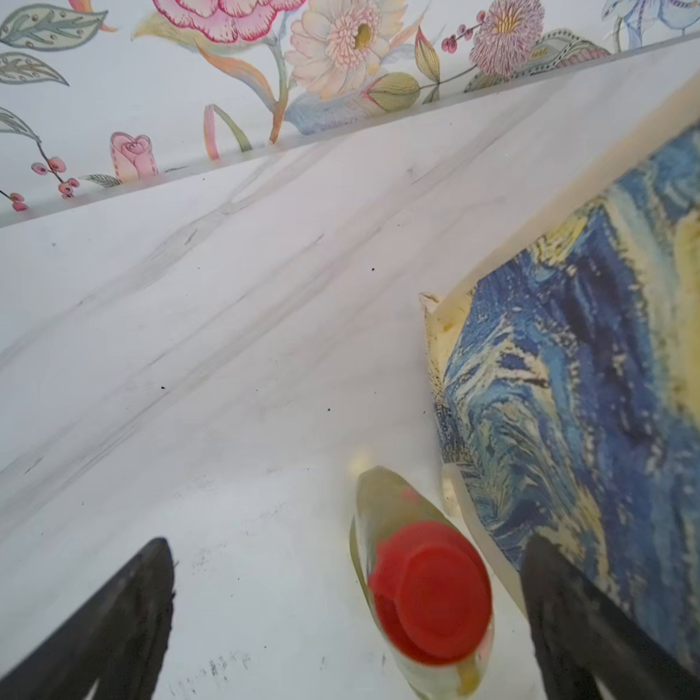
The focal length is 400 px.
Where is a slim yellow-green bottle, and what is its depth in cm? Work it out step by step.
Position in the image: (420, 567)
Endpoints: (366, 601), (481, 560)
Size in the image = √((481 - 366)² + (601 - 560)²) = 122 px
Actual size ≈ 2.9 cm
Depth = focal length · actual size / size in the image = 400 · 2.9 / 122 = 9.5 cm
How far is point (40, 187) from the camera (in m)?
0.445
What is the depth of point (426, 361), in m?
0.331
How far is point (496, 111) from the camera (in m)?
0.453
